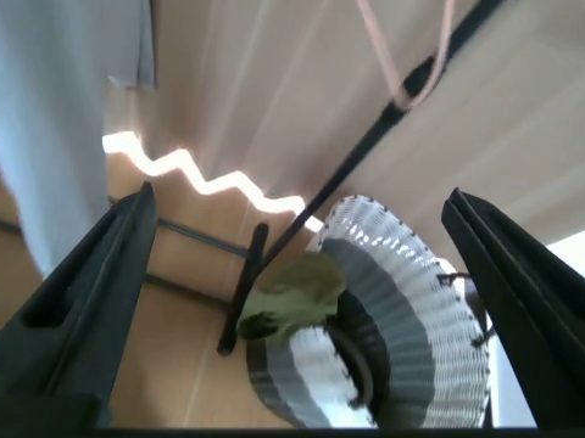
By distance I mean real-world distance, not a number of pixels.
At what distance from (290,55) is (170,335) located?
0.72m

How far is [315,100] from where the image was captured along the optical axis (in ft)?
2.76

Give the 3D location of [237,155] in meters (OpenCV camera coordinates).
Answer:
(-0.145, -0.166, 1.036)

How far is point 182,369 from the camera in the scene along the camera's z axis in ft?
3.22

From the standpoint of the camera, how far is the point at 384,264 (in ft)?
3.00

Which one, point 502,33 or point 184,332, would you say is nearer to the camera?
point 502,33

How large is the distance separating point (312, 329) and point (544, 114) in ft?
2.05

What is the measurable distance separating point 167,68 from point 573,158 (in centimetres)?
90.5

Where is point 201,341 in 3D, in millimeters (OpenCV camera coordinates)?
(-235, 317, 1020)

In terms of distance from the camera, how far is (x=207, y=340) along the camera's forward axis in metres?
1.03

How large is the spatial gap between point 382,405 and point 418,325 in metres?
0.23

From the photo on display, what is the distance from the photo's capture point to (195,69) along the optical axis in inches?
31.75

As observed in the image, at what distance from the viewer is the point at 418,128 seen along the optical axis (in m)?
0.88

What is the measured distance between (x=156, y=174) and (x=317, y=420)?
76.6cm

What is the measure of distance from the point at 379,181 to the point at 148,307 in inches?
26.91

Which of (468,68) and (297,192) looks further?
(297,192)

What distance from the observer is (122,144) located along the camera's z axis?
107.2cm

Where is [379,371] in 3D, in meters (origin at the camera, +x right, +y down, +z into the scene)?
(0.219, 0.387, 1.015)

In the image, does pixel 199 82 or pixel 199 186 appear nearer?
pixel 199 82

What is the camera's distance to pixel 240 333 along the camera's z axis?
2.525 ft

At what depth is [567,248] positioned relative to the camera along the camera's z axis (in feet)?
3.78
